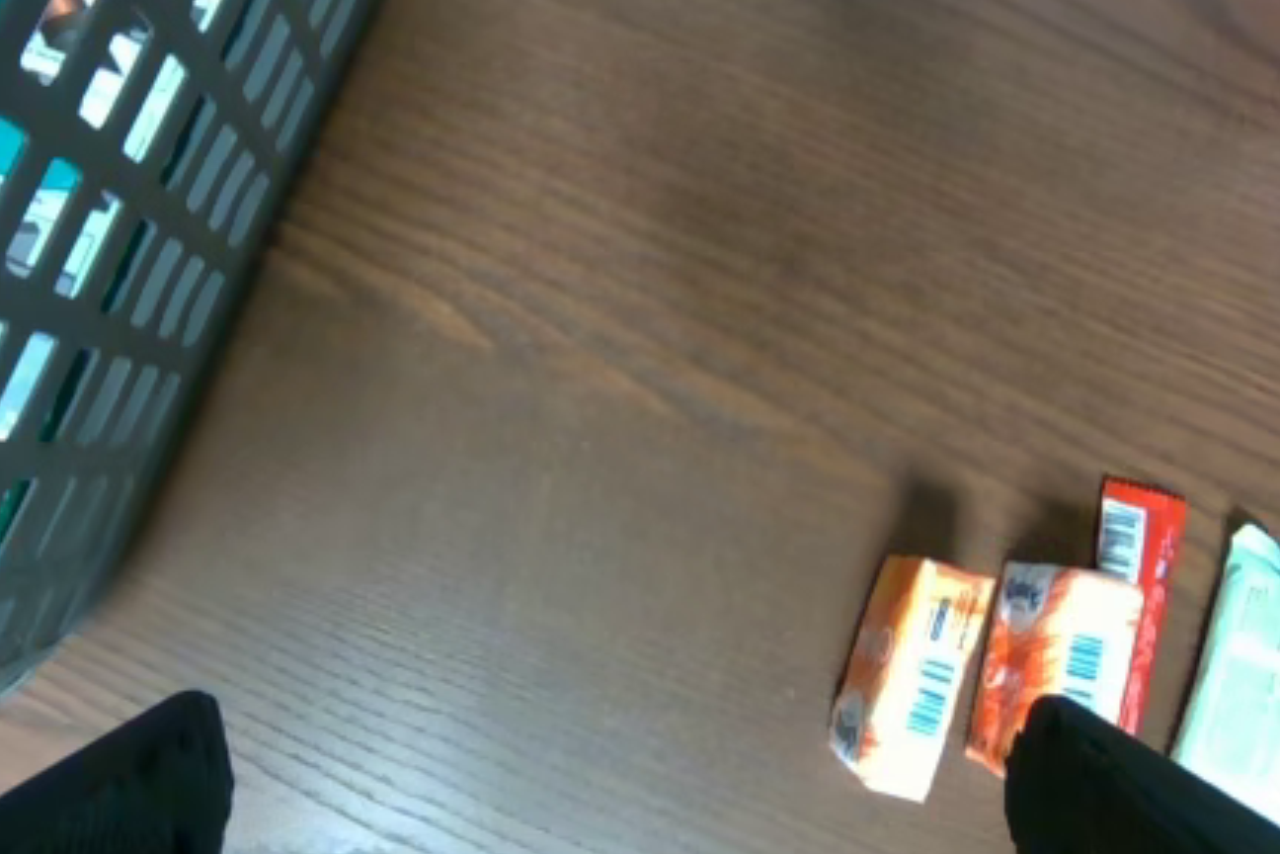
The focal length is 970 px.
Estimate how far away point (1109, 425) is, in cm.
36.9
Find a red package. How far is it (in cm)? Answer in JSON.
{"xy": [1142, 511], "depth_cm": 36.0}
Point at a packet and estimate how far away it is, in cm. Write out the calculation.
Pixel: (931, 600)
Opposite edges: (870, 786), (940, 566)
Size in the image = sqrt((940 - 870)^2 + (786 - 566)^2) = 231 px
Actual size ≈ 7.3 cm
Distance = focal length * actual size / size in the image = 970 * 7.3 / 231 = 30.7 cm
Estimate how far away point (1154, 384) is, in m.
0.371
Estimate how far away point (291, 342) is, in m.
0.368
